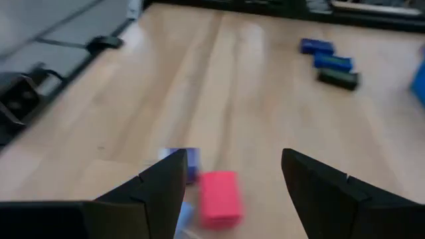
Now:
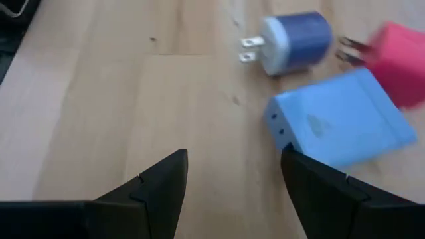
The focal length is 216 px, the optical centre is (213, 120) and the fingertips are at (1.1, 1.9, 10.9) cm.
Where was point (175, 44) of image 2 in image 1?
[115, 153]
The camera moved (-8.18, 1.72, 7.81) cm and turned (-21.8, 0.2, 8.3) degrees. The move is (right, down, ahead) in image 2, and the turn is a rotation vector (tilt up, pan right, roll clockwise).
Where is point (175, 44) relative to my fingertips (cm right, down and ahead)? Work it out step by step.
Same point in image 1: (115, 153)
Lens distortion: small
With the camera's turn undone = (115, 153) rotated by (21.8, -0.2, -8.3) degrees = (114, 84)
Disparity in x = 114 - 175 = -61 px
Pixels from centre = 114 - 213 = -99 px
Depth = (focal length · move right - pixels from centre · move ahead) / disparity = (216 · (-8.18) - (-99) · 7.81) / (-61) = (-1766.88 - (-773.19)) / (-61) = -993.69 / (-61) = 16.3 cm
Right of the camera = (x - centre x) · depth / focal length = (175 - 213) · 16.3 / 216 = -2.9 cm
Down from the camera = (y - centre y) · depth / focal length = (44 - 120) · 16.3 / 216 = -5.7 cm
From the fingertips = (right, down, depth) - fingertips = (-2.9, -5.7, 16.3) - (1.1, 1.9, 10.9) = (-4.0, -7.6, 5.4) cm
Between the fingers? no
